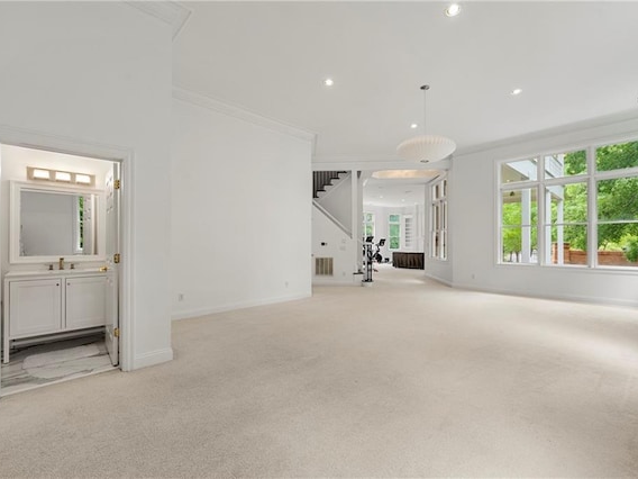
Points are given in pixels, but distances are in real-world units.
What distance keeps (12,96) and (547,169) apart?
870cm

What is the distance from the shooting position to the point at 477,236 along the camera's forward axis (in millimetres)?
7681

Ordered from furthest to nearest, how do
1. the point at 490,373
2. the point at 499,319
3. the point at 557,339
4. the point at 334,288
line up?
the point at 334,288
the point at 499,319
the point at 557,339
the point at 490,373

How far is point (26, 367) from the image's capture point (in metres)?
3.04

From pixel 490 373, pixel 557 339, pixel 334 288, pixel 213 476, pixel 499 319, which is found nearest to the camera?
pixel 213 476

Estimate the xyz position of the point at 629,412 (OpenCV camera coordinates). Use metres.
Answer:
(2.20, 1.22, 2.13)

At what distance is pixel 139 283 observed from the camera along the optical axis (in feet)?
9.83

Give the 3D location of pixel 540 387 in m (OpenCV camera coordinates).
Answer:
(1.84, 1.22, 2.51)

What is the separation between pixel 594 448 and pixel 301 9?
4.15 m

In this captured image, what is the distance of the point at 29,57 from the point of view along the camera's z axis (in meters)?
2.45

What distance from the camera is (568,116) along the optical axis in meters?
5.66

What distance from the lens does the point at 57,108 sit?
258 centimetres

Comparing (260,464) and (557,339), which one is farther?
(557,339)

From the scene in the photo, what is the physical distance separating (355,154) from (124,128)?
640 cm

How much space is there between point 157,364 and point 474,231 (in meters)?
7.40

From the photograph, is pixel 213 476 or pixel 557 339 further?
pixel 557 339

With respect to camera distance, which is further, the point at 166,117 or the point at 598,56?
the point at 598,56

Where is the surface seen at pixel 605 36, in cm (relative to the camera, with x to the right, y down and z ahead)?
(325, -230, 342)

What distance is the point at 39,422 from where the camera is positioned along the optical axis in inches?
81.3

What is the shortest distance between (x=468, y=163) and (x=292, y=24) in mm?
6166

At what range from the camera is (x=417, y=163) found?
8.54 meters

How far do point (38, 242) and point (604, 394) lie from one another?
5.99m

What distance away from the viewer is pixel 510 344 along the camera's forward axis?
11.7 feet
